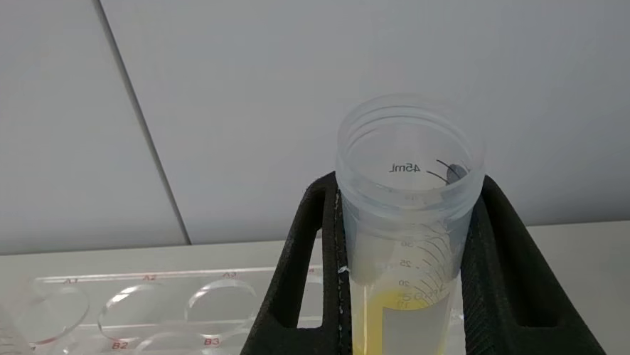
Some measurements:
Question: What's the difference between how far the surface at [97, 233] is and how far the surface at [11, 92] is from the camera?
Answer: 6.2 cm

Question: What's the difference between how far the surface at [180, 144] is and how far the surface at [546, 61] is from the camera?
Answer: 4.4 cm

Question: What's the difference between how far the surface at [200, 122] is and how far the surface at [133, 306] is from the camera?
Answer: 4.0 cm

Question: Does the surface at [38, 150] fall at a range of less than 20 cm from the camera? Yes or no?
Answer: no

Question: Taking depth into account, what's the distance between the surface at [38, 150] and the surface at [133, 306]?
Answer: 13.1 cm

